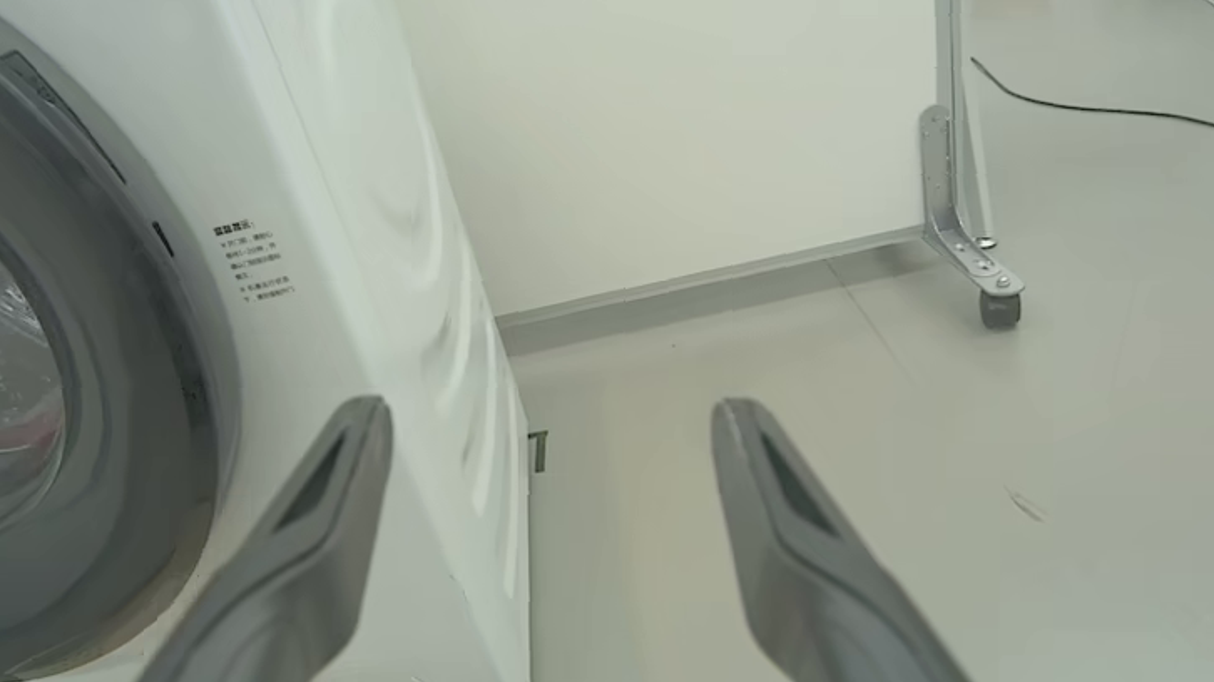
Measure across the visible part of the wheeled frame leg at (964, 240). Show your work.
True size ~ 25.5 cm
Endpoints: (920, 135), (1001, 327)
Size in the image = sqrt((1001 - 920)**2 + (327 - 135)**2) = 208 px
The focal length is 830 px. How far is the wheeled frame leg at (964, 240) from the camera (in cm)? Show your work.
Depth = focal length * true size / size in the image = 830 * 25.5 / 208 = 101.8 cm
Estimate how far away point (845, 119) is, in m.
0.98
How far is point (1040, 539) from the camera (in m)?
0.70
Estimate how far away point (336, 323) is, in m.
0.45
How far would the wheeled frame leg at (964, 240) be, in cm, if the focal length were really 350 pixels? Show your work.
Depth = focal length * true size / size in the image = 350 * 25.5 / 208 = 42.9 cm
